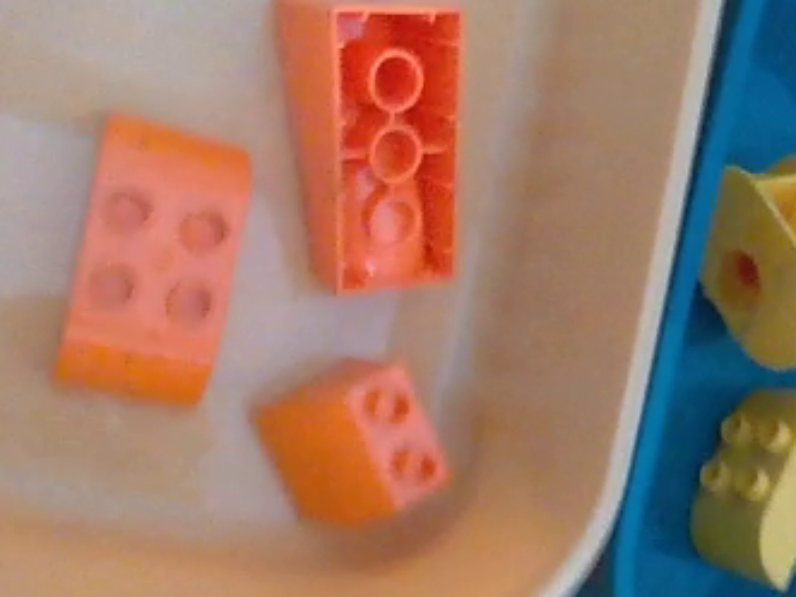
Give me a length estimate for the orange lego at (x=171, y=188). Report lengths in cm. 5.7
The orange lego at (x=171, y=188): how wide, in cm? 3.0
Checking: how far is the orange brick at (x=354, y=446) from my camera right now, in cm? 21.5
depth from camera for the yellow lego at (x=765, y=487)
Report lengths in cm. 27.5
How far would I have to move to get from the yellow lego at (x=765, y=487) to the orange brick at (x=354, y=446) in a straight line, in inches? 5.0
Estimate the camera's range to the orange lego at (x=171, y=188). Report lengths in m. 0.198
